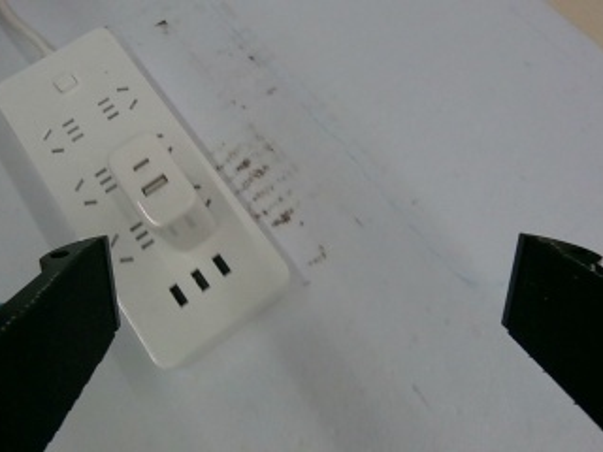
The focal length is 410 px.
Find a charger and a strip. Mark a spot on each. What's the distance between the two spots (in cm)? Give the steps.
Charger: pixel (157, 193), depth ≈ 23.2 cm
Strip: pixel (93, 113), depth ≈ 25.5 cm
Offset in the image plane ≈ 6.9 cm
Depth offset = 25.5 - 23.2 = 2.3 cm
Distance = sqrt(offset in the image plane^2 + depth offset^2) = sqrt(6.9^2 + 2.3^2) = 7.3 cm
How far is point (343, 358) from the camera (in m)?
0.234
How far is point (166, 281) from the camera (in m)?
0.221
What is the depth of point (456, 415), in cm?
22.4
